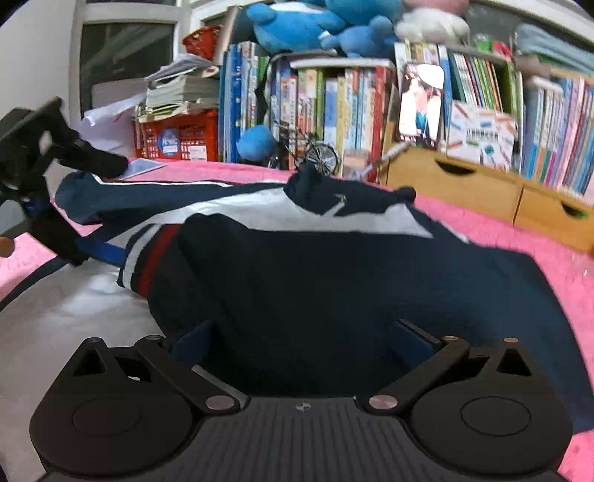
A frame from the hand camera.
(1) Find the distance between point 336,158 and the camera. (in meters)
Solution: 0.524m.
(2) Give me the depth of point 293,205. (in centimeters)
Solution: 35.8cm.
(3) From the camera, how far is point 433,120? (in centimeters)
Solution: 40.0cm.
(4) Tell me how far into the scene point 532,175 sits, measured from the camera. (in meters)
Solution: 0.336m.
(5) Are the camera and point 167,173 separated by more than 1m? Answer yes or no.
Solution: No.
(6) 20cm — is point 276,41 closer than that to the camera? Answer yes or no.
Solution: No.
